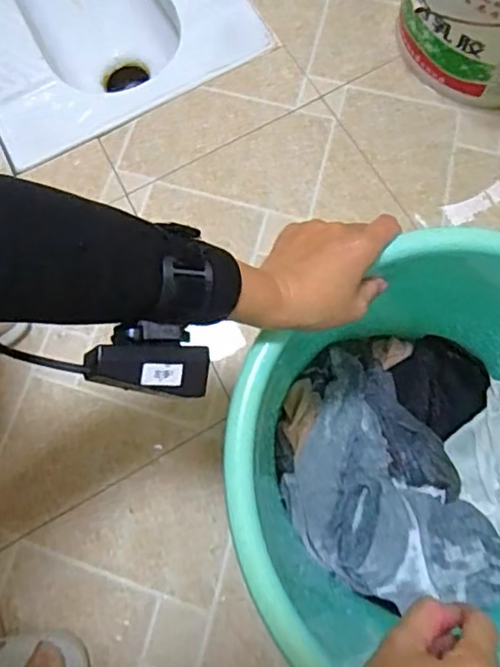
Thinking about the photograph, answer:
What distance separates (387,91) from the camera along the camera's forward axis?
0.76 meters

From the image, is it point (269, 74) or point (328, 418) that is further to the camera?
point (269, 74)

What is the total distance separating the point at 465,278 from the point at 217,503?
0.36 metres

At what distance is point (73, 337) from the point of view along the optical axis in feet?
2.37

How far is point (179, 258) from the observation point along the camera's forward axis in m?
0.33

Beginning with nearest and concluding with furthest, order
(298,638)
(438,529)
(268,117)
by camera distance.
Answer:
(298,638), (438,529), (268,117)

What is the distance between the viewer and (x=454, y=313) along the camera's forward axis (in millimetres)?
573

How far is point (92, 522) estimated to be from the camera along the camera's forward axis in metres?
0.68

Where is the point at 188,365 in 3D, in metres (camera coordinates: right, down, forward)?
(-0.037, 0.012, 0.355)

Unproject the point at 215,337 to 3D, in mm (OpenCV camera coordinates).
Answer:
(-43, -7, 721)

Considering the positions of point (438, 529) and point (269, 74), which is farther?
point (269, 74)

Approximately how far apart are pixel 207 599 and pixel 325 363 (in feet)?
0.84

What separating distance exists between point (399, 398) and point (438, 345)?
0.07m

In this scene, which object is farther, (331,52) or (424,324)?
(331,52)

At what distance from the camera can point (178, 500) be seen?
26.92 inches

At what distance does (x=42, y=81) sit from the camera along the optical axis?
2.510 feet

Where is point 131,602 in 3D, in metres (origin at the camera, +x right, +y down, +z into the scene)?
(-0.122, 0.249, 0.678)

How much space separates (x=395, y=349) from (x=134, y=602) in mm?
366

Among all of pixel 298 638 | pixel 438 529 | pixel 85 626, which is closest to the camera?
pixel 298 638

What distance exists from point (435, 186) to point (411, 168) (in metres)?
0.04

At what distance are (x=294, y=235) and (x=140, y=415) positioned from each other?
36.0 cm

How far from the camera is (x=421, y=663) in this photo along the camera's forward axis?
382 mm

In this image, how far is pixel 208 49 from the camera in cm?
77.9
